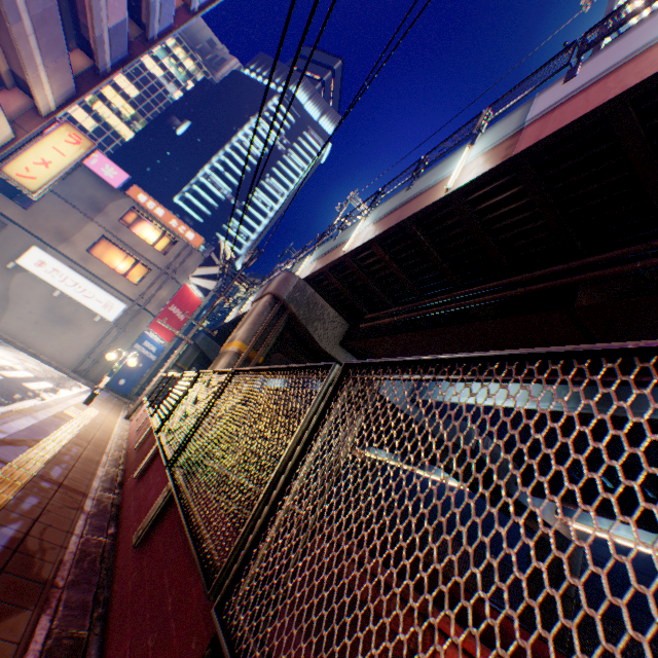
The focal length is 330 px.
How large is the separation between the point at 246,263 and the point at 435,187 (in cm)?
1053

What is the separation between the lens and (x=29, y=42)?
1060 cm

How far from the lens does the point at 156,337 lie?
2470cm

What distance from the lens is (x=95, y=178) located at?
22750 millimetres

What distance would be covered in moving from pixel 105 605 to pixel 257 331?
12.8 metres

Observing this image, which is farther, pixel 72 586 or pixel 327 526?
pixel 327 526

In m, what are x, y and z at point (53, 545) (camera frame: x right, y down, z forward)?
(-2.68, 2.11, 3.21)

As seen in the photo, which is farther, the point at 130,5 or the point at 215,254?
the point at 215,254

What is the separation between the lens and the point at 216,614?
49.2 inches

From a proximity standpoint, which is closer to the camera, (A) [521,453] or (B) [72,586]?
(B) [72,586]

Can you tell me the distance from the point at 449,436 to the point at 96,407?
59.5 feet

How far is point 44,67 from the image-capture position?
11.7 metres

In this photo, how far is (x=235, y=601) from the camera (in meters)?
1.28

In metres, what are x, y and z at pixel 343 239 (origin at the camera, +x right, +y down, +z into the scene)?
(0.66, -3.97, 14.52)

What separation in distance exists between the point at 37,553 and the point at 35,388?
35.0ft

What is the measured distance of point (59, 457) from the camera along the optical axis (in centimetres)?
551

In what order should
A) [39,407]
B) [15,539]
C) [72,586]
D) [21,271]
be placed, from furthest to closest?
[21,271] → [39,407] → [15,539] → [72,586]

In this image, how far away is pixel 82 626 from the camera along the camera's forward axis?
2418 mm

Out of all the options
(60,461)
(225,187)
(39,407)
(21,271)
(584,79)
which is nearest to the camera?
(60,461)

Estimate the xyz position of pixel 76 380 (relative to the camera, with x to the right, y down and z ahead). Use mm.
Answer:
(-14720, 3028, 19188)

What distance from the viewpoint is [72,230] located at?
21750 millimetres

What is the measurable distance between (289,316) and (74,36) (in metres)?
14.6

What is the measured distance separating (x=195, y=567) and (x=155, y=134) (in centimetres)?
6477
